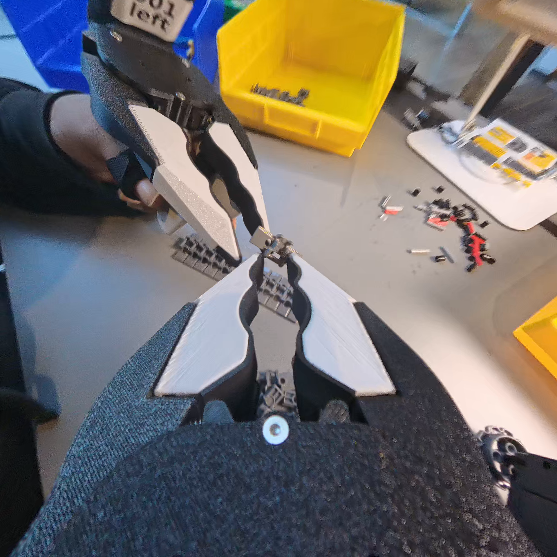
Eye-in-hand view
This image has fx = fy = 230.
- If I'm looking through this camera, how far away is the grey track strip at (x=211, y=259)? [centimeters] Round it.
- About 25 centimeters.
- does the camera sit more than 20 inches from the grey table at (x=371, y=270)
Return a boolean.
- False
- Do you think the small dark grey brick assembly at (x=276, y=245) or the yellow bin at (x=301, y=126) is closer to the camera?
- The small dark grey brick assembly.
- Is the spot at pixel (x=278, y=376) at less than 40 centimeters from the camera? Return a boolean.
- True
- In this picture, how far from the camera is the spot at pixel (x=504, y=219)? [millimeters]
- About 318 millimeters.
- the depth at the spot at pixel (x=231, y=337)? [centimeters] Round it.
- About 8 centimeters.
